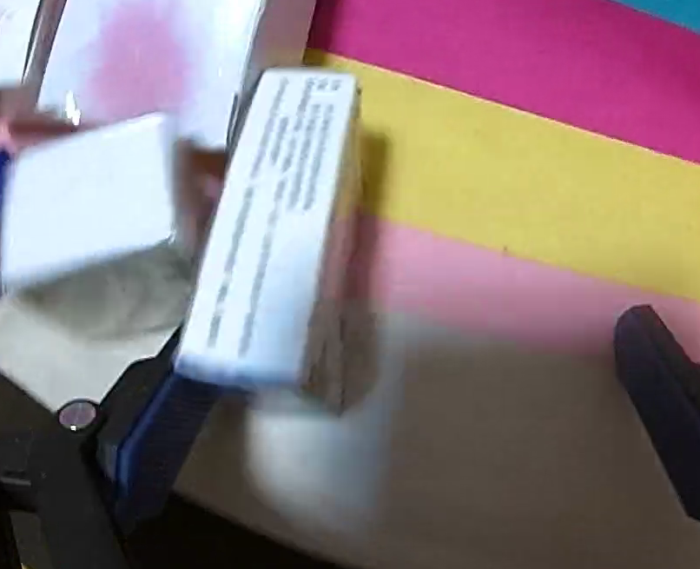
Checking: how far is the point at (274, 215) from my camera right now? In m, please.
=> I'd say 0.097 metres.
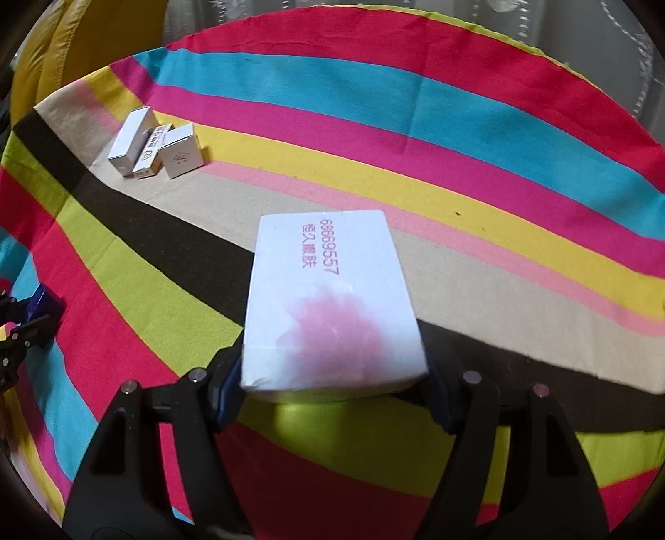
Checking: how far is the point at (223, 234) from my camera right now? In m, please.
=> I'd say 0.164 metres.
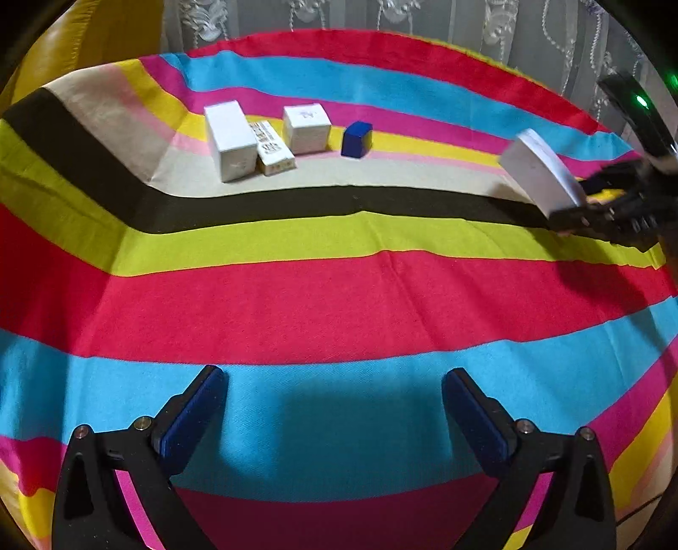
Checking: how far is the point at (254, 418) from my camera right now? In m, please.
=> I'd say 0.103 metres.
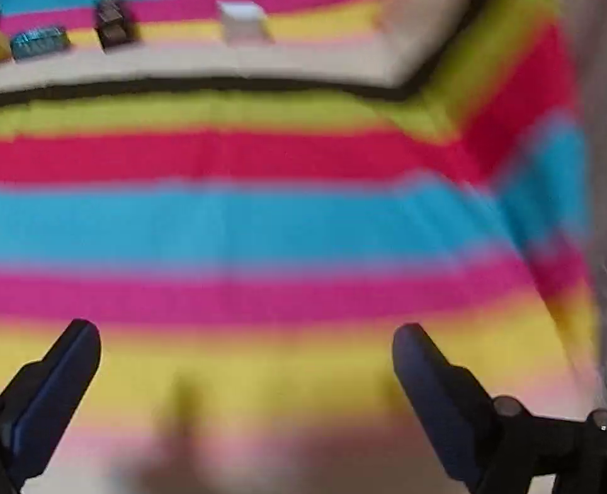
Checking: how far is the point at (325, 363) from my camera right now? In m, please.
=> I'd say 0.189 metres.
